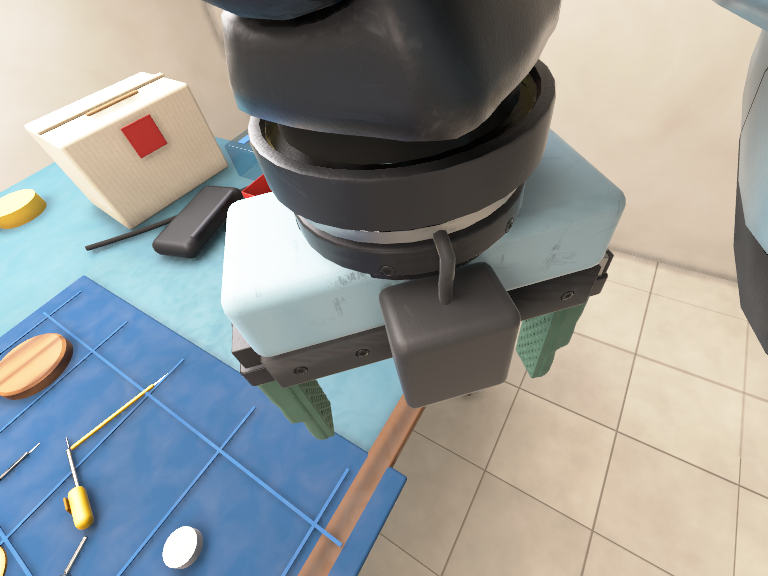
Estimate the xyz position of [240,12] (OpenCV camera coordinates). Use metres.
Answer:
(-0.020, -0.039, 0.053)

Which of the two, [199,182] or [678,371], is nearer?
[199,182]

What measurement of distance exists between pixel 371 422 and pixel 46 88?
72.79 inches

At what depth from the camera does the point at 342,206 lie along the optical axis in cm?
7.1

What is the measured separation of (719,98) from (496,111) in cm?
147.0

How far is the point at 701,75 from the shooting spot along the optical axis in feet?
3.485

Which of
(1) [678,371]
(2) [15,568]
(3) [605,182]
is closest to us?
(3) [605,182]

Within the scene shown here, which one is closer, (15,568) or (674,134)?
(15,568)

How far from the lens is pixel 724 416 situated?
3.723 feet

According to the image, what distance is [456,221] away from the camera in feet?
0.260

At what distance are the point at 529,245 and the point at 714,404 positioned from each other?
149.2cm

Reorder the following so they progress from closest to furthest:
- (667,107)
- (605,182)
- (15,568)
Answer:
(605,182), (15,568), (667,107)

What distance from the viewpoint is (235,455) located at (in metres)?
0.509

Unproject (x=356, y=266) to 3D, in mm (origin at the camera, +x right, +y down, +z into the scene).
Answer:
(-7, -5, 90)

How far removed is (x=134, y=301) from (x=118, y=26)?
5.008ft

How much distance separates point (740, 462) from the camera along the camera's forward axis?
1055mm

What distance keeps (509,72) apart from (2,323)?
1.051 m

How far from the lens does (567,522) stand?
1.022 meters

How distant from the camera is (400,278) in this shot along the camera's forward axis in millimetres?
94

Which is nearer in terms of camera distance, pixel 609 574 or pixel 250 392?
pixel 250 392

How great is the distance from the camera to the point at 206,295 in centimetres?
72.3

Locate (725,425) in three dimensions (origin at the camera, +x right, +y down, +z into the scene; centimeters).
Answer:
(101.9, 41.0, 111.9)

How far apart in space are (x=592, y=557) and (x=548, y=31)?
1.268 metres
